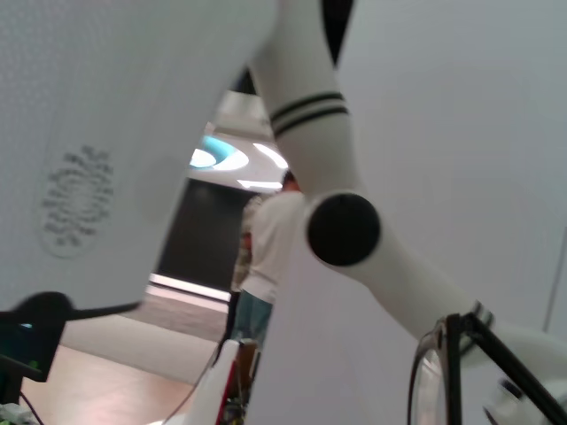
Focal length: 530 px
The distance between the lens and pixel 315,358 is 0.798m.
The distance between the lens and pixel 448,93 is 0.792m.
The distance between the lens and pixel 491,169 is 0.754m.
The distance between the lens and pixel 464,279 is 0.743m.
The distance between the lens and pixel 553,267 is 0.713m.
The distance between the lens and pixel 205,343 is 4.065m.
